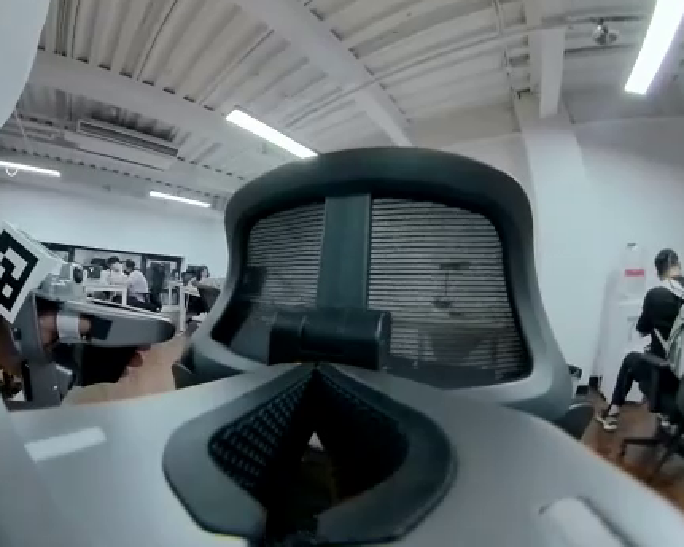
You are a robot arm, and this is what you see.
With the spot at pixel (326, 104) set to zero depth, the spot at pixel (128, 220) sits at 1.63 metres.
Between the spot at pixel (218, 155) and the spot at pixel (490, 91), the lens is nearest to the spot at pixel (490, 91).
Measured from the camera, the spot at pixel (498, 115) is 2.09 metres away.
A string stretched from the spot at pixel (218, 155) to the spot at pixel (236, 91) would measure 1.59 metres.
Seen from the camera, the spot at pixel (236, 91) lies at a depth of 1.90 metres.
